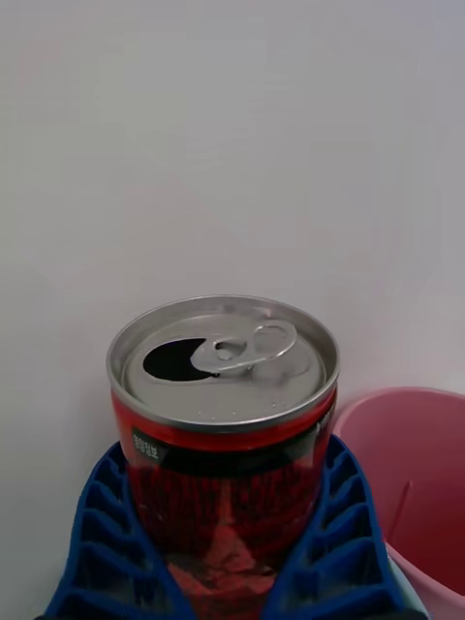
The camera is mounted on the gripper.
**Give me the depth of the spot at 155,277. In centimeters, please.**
15.6 cm

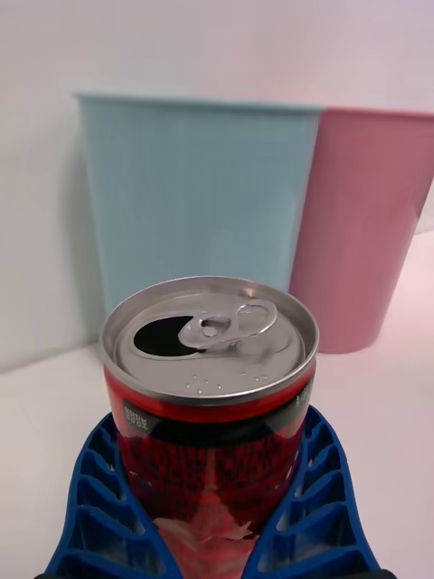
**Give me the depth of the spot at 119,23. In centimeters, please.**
25.8 cm

